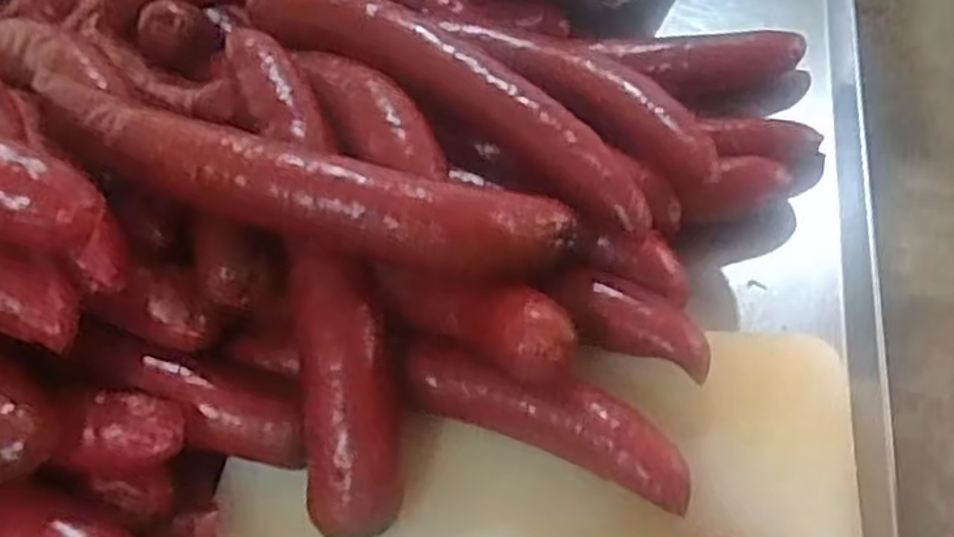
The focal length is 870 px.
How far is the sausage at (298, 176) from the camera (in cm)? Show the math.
Opposite edges: (54, 124), (564, 252)
True span ≈ 24.4 cm
Span in pixels = √((564 − 54)² + (252 − 124)²) = 526 px
Depth = focal length × true span ÷ span in pixels = 870 × 24.4 ÷ 526 = 40.4 cm
